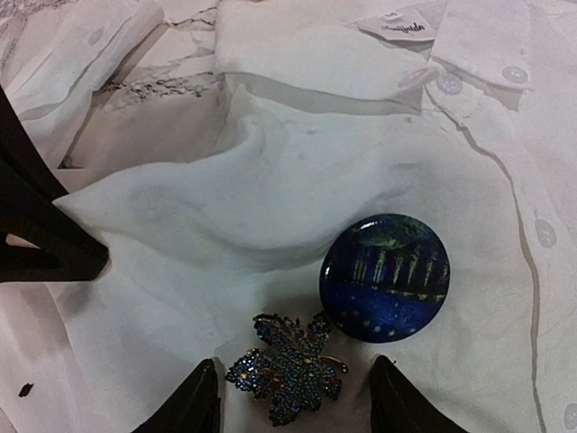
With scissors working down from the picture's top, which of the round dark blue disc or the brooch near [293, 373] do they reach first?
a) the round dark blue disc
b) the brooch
a
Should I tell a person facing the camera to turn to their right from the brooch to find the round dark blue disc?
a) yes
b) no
b
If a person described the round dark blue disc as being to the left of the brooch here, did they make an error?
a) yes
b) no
a
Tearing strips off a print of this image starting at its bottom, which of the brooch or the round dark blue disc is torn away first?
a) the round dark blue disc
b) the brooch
b
